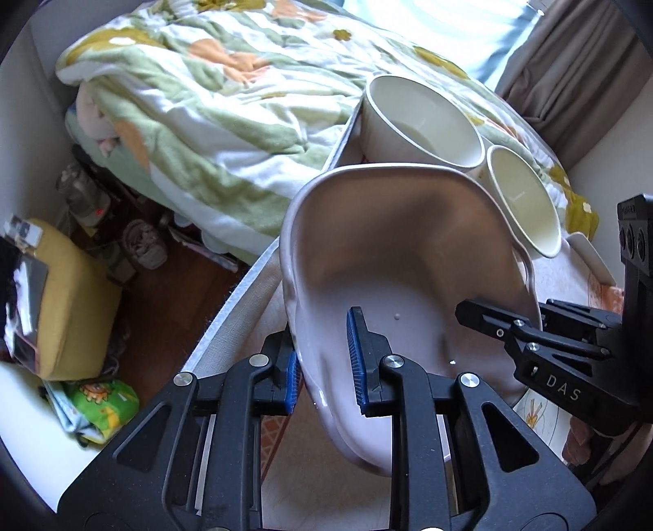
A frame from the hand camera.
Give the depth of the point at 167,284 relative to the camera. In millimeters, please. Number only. 749
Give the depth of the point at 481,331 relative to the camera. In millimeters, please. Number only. 127
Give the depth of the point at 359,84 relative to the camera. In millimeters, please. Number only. 547
